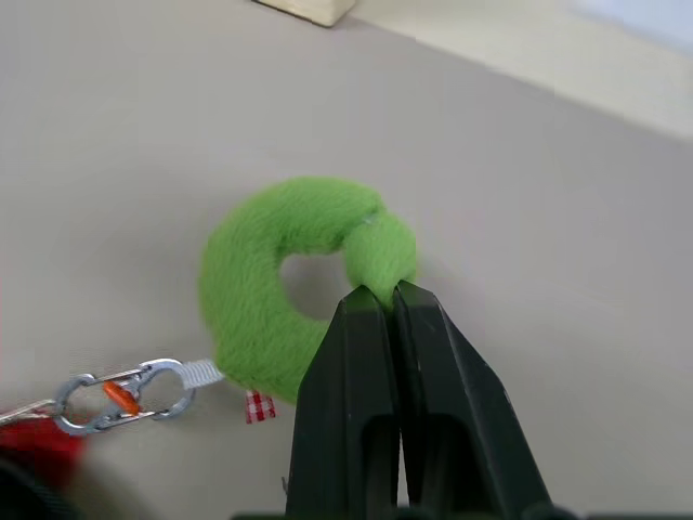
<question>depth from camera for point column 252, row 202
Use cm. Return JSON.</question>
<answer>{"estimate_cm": 10.9}</answer>
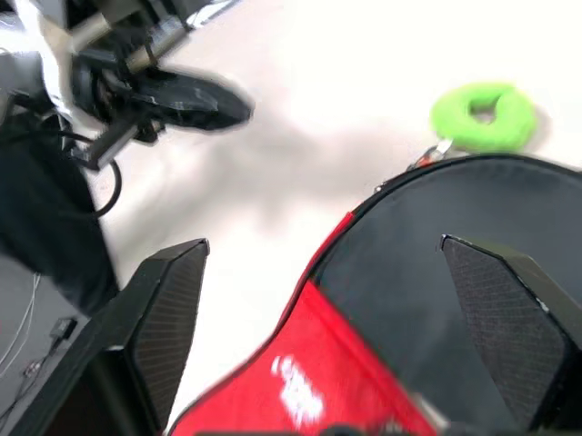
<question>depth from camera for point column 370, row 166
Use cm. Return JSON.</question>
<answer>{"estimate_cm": 26.5}</answer>
